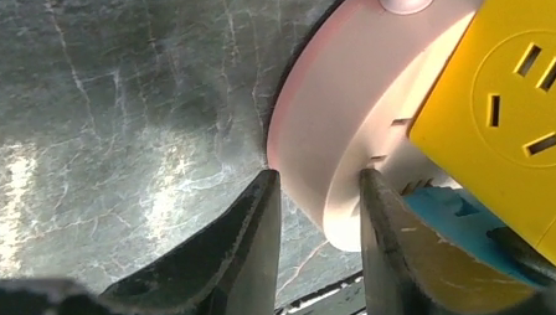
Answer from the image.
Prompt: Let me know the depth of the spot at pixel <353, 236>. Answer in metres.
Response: 0.170 m

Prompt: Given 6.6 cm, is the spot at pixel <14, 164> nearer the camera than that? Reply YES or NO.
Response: NO

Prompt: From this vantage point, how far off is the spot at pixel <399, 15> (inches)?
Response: 5.0 in

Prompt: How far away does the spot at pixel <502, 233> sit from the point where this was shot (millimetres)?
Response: 147 mm

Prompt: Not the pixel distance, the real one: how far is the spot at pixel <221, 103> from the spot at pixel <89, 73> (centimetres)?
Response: 3.7 cm

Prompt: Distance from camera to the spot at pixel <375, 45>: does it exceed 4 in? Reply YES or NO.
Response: YES

